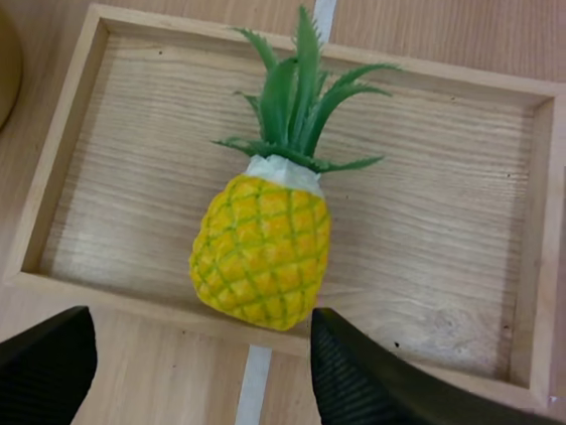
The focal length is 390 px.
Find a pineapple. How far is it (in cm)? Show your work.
Location: (260, 249)
Edge pixels: (261, 325), (320, 43)
Apparent size = sqrt((320 - 261)**2 + (325 - 43)**2) = 288 px
Physical size ~ 11.5 cm
Depth = focal length * physical size / apparent size = 390 * 11.5 / 288 = 15.6 cm
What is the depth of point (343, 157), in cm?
21.1
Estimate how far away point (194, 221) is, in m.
0.209
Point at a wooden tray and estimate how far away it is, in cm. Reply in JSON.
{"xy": [443, 257], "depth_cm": 20.0}
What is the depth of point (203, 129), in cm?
21.7
